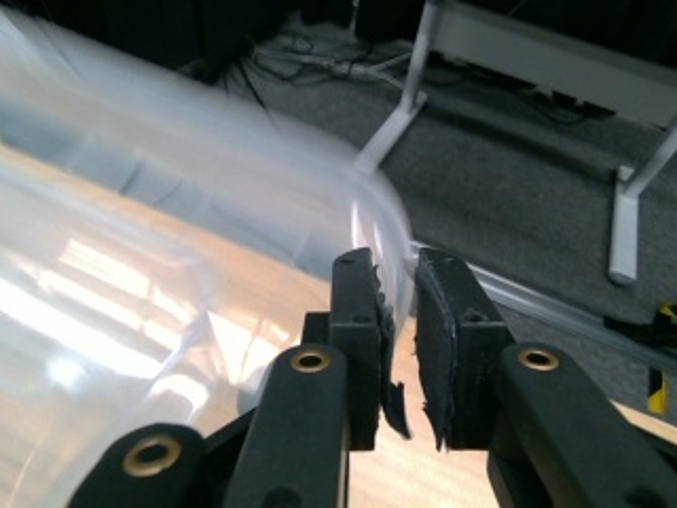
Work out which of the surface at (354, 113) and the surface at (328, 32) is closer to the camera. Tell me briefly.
the surface at (354, 113)

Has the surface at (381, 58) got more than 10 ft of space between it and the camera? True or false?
false

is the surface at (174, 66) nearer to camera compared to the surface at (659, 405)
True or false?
false

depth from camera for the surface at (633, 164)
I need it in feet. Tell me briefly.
The camera is 5.1 ft from the surface at (633, 164).

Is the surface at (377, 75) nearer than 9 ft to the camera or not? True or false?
true

